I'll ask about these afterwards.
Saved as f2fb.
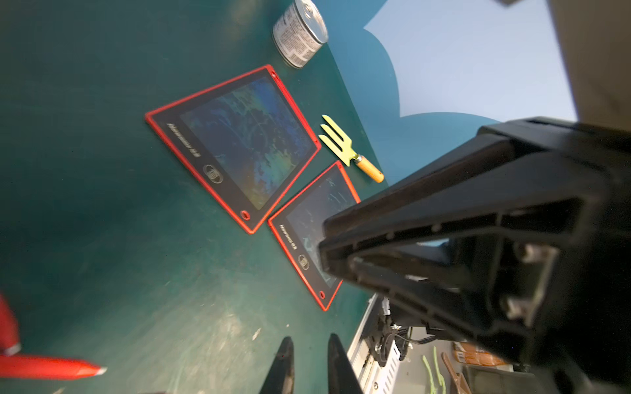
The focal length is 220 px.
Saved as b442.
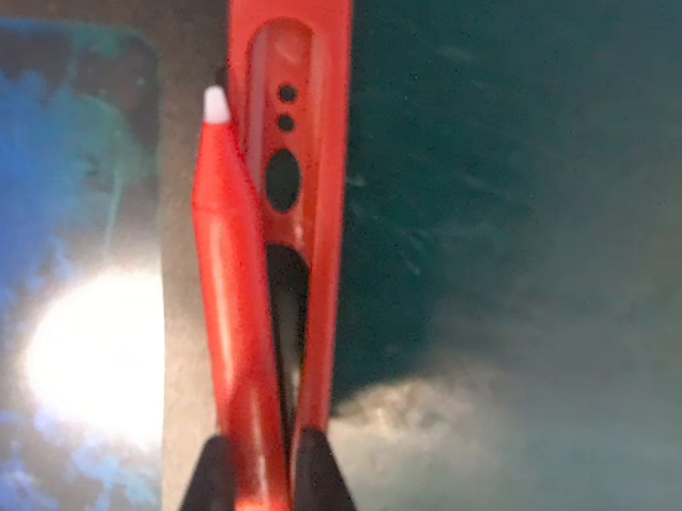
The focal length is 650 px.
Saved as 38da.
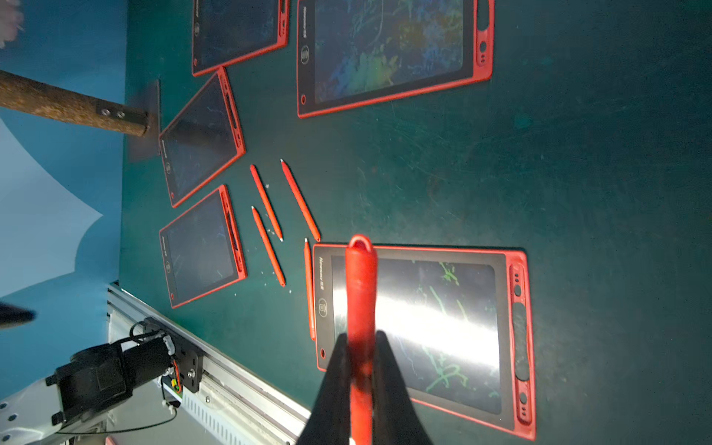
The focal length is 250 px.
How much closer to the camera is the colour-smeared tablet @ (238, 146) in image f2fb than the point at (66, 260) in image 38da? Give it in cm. 28.4 cm.
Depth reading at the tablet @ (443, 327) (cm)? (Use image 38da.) 24.0 cm.
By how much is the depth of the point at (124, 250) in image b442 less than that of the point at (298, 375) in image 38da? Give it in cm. 23.5 cm.
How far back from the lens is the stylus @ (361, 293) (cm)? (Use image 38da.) 8.3 cm.
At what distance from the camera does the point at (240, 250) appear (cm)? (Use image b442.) 8.3 cm.
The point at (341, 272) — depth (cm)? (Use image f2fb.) 9.5 cm.
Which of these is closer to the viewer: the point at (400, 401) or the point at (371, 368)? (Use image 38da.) The point at (400, 401).
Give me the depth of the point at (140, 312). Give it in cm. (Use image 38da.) 53.5 cm.
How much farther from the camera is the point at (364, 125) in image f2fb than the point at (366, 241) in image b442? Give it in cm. 49.2 cm.
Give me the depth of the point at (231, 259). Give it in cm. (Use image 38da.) 39.1 cm.
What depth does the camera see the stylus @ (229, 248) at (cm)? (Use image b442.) 8.2 cm.
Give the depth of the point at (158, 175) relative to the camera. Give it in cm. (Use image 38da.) 50.6 cm.
